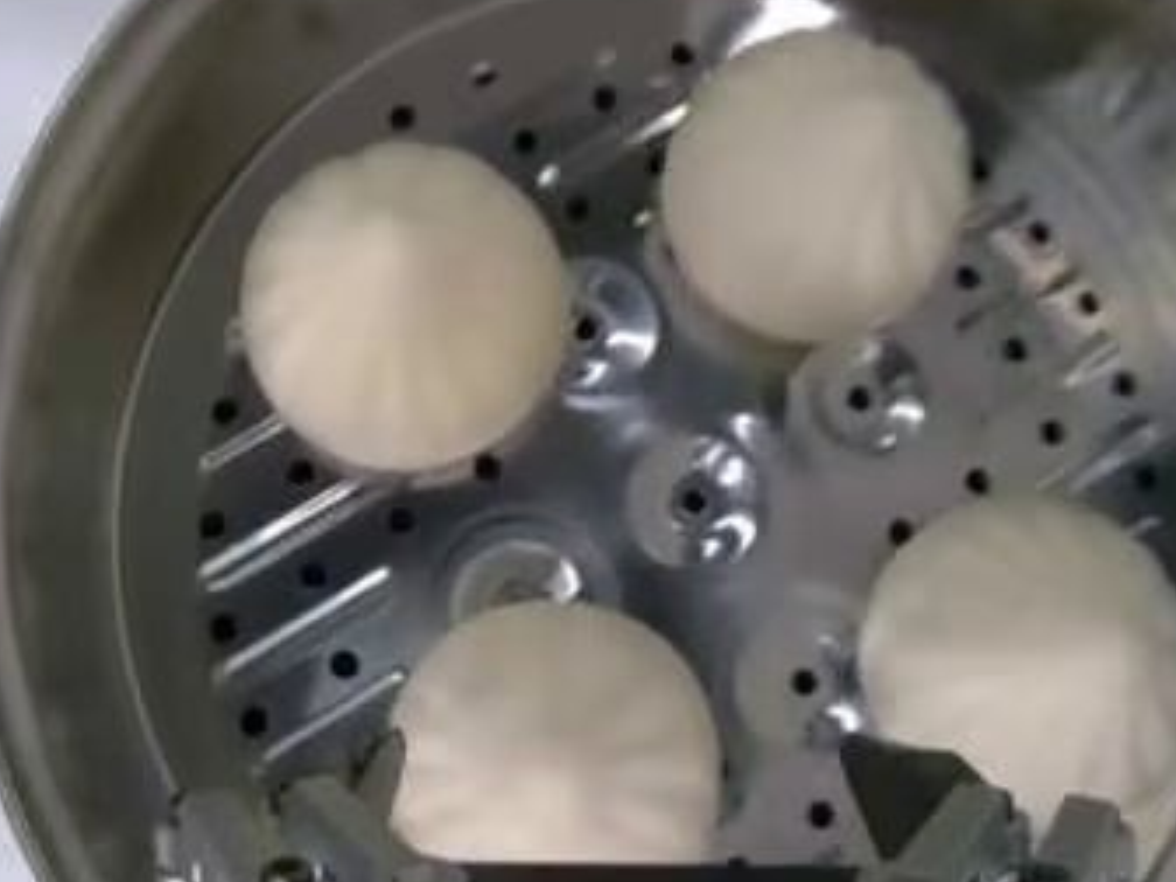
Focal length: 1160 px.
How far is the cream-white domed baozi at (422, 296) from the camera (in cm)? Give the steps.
True size ~ 7.3 cm
Edges: (257, 379), (548, 234)
Size in the image = sqrt((548 - 257)**2 + (379 - 234)**2) = 325 px
Depth = focal length * true size / size in the image = 1160 * 7.3 / 325 = 26.1 cm
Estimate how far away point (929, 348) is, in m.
0.298
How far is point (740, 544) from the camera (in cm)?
28.7
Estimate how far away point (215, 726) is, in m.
0.269
